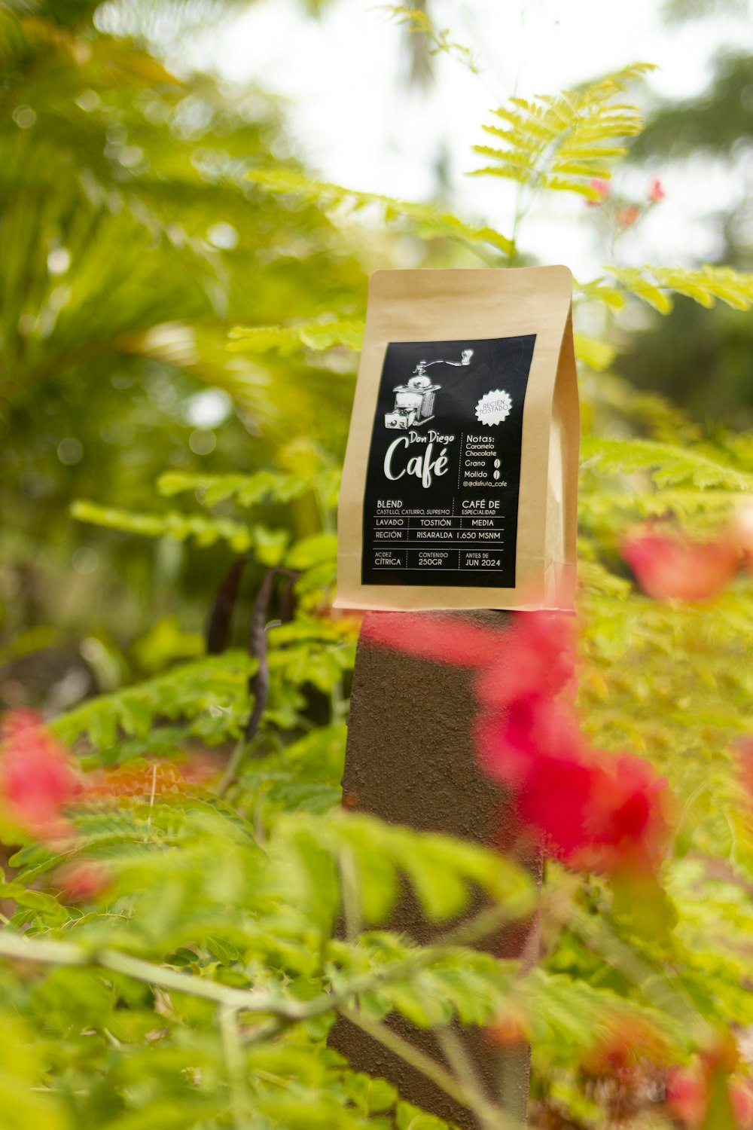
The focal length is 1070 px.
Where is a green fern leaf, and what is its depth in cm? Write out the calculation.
Position in the image: (388, 203)
Opposite edges: (248, 174), (510, 244)
Size in pixels = √((510 − 248)² + (244 − 174)²) = 271 px
Real size ≈ 18.9 cm
Distance = focal length × real size ÷ size in pixels = 1070 × 18.9 ÷ 271 = 74.6 cm
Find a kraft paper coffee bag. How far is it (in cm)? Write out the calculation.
Position in the image: (461, 443)
Opposite edges: (443, 606), (481, 270)
Size in pixels = √((481 − 443)² + (606 − 270)²) = 338 px
Real size ≈ 19.5 cm
Distance = focal length × real size ÷ size in pixels = 1070 × 19.5 ÷ 338 = 61.7 cm
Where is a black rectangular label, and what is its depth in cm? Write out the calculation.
Position in the image: (447, 465)
Opposite edges: (429, 584), (465, 343)
Size in pixels = √((465 − 429)² + (584 − 343)²) = 244 px
Real size ≈ 14.1 cm
Distance = focal length × real size ÷ size in pixels = 1070 × 14.1 ÷ 244 = 61.8 cm
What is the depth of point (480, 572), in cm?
60.1
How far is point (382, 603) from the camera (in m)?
0.62
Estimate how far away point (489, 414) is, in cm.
61.0
